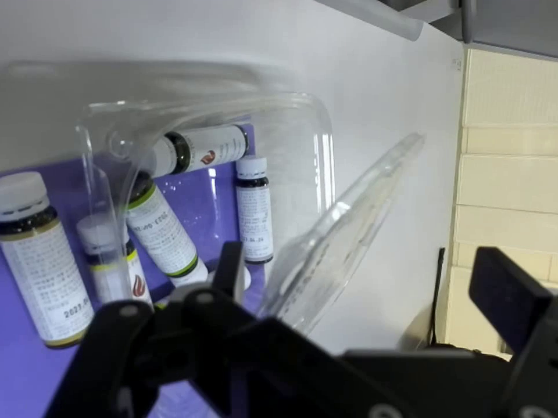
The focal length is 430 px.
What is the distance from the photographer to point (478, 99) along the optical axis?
14.675 feet

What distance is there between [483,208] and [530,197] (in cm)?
44.6

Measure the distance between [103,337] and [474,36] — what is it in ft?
4.465

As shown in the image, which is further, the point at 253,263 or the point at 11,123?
the point at 253,263

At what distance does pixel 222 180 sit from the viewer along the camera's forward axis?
29.8 cm

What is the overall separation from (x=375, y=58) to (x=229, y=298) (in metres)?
0.462

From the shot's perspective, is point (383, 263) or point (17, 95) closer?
point (17, 95)

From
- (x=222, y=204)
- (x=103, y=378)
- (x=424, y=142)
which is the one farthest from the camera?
(x=424, y=142)

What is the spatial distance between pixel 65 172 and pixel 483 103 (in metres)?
4.922

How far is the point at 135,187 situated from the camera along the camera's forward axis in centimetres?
21.4

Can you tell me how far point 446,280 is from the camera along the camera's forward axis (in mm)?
1027

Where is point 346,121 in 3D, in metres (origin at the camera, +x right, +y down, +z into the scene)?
(0.073, -0.095, 0.464)

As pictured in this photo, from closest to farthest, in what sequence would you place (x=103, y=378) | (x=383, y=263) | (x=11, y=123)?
1. (x=103, y=378)
2. (x=11, y=123)
3. (x=383, y=263)

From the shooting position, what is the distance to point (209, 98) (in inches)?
11.02

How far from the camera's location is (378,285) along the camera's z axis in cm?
61.9

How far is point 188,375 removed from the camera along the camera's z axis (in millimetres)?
116

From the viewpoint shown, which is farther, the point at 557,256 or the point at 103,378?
the point at 557,256

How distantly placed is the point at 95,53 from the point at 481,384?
0.214 m

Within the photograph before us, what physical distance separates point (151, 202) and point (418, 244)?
2.150 ft

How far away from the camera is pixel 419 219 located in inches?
30.40

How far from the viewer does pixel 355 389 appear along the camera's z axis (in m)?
0.075

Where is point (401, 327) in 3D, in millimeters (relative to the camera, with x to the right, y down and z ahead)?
(216, 210, 752)

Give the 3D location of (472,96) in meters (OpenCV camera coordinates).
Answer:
(2.039, -1.187, 4.503)
